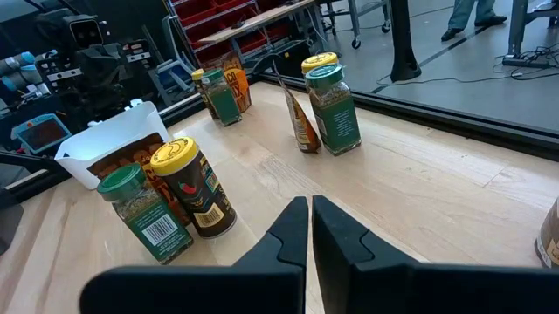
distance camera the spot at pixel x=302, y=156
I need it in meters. 0.399 meters.
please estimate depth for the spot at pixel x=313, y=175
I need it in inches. 13.9 inches.
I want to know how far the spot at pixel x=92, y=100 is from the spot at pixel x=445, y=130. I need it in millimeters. 642 millimeters.
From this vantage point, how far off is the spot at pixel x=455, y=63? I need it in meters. 2.451 meters.
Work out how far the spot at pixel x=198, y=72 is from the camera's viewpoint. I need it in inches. 22.1 inches.
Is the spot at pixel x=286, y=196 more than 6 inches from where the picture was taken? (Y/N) Y.
